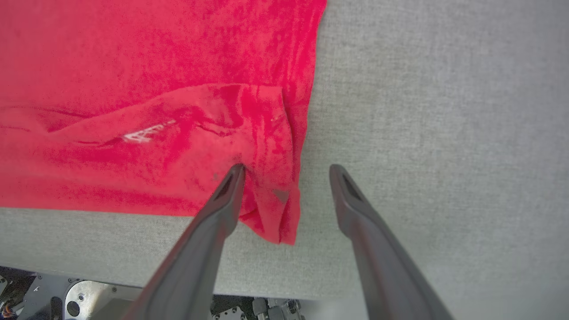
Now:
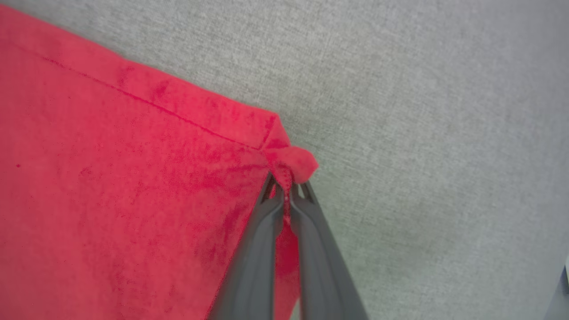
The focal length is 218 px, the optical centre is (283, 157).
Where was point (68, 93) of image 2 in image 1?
out of view
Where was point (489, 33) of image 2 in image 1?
out of view
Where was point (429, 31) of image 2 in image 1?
out of view
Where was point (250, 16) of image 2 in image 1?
out of view
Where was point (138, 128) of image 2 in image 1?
out of view
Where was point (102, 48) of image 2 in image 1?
out of view
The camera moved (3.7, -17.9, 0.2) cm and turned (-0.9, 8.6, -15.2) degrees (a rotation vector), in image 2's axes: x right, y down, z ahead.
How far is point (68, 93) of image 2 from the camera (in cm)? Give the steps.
In image 1: out of view, so can't triangulate
Depth ≈ 9.2 cm
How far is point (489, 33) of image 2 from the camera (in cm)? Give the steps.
In image 1: out of view, so can't triangulate
Depth ≈ 14.0 cm
